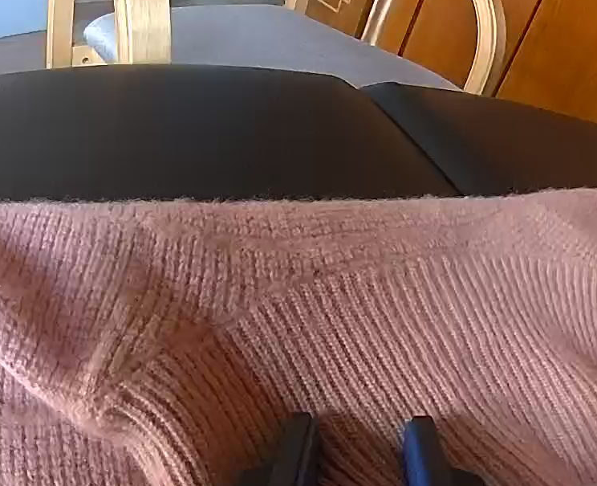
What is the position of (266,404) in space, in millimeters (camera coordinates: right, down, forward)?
(-9, 41, 122)

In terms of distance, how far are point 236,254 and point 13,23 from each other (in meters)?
1.971

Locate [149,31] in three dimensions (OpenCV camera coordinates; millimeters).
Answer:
(-106, -148, 315)

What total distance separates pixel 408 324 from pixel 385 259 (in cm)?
2.5

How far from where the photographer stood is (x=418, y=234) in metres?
0.171

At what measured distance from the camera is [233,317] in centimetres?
13.5

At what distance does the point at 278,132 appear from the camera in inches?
10.51

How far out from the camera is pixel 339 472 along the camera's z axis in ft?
0.371

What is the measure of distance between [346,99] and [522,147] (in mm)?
148

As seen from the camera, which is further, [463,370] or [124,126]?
[124,126]

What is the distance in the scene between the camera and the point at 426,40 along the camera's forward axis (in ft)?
4.436

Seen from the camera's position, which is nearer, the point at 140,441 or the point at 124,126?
the point at 140,441

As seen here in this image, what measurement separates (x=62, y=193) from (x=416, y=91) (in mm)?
287

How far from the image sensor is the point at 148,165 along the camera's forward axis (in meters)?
0.222

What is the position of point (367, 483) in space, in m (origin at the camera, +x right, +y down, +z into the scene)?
(0.016, 0.059, 0.111)

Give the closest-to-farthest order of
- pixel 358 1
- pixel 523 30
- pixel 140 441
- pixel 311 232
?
1. pixel 140 441
2. pixel 311 232
3. pixel 523 30
4. pixel 358 1

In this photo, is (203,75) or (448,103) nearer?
(203,75)

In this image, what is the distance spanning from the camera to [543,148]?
367 millimetres

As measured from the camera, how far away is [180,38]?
58.3cm

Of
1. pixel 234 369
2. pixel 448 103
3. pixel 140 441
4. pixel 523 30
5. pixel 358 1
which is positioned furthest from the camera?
pixel 358 1

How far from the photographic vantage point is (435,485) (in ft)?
0.286

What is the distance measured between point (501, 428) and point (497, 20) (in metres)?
0.604
